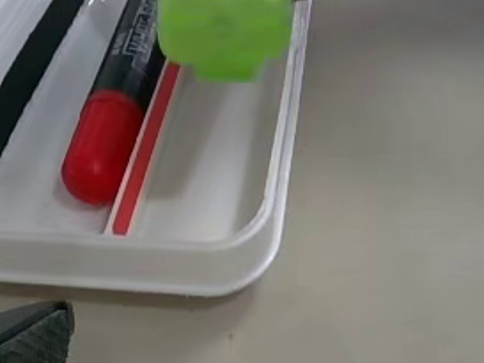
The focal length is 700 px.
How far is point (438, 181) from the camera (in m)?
0.193
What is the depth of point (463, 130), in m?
0.209
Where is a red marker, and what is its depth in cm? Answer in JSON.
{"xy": [112, 69], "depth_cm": 18.7}
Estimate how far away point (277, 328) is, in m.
0.161
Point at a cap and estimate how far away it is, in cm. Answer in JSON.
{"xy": [226, 9], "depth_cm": 14.3}
